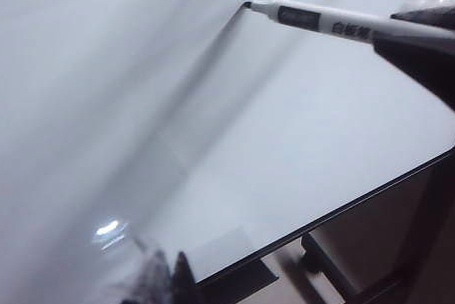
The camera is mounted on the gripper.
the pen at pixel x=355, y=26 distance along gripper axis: 0.165 metres
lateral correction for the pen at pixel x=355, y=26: Right
